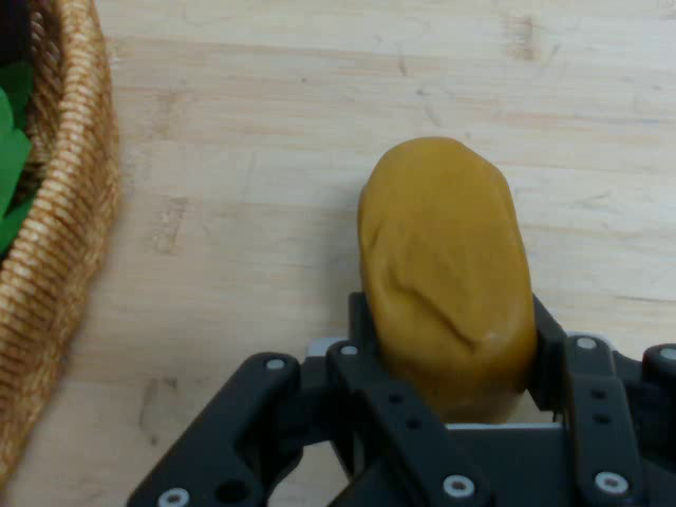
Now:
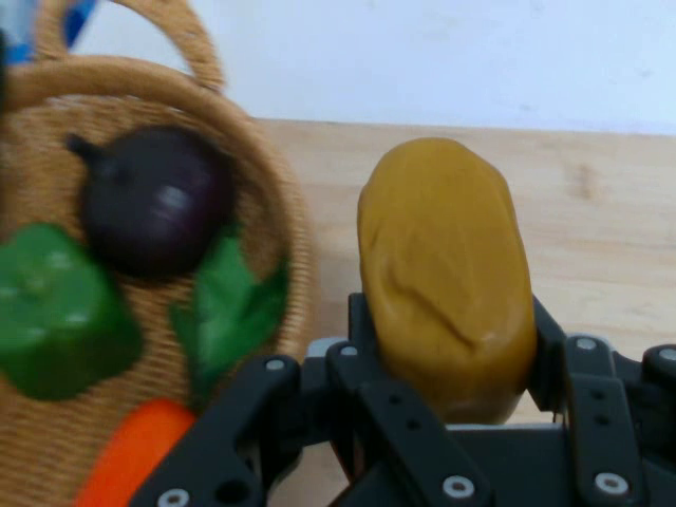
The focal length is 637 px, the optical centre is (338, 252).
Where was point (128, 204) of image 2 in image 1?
out of view
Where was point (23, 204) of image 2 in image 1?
out of view
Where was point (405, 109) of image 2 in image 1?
out of view
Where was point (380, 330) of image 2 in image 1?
moved
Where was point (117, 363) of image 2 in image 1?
out of view
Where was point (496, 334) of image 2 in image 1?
moved
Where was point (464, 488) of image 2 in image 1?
on the gripper
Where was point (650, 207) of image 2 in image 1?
[611, 71]
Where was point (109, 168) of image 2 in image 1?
out of view
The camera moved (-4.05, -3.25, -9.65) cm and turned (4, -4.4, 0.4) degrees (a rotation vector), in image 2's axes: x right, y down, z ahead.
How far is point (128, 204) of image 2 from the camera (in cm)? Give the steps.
Match in image 1: out of view, so can't triangulate
Estimated depth ≈ 30.5 cm
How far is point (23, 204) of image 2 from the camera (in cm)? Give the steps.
Match in image 1: out of view, so can't triangulate
Estimated depth ≈ 37.7 cm
